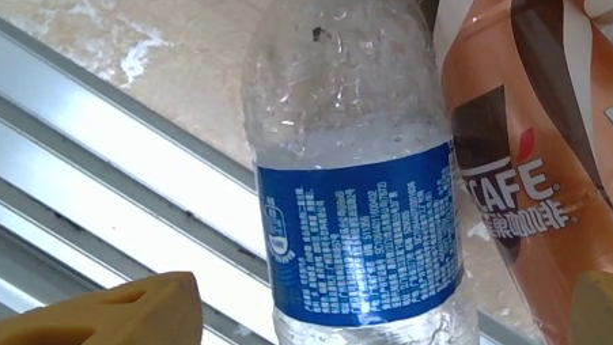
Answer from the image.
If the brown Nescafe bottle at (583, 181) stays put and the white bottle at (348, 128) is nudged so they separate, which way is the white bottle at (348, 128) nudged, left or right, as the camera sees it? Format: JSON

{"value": "left"}

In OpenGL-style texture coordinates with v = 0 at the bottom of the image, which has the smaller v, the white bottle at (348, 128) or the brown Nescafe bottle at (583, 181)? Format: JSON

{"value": "the brown Nescafe bottle"}

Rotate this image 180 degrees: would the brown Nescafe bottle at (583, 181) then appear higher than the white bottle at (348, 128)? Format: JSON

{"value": "yes"}

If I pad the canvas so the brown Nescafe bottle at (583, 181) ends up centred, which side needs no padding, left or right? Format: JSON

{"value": "left"}

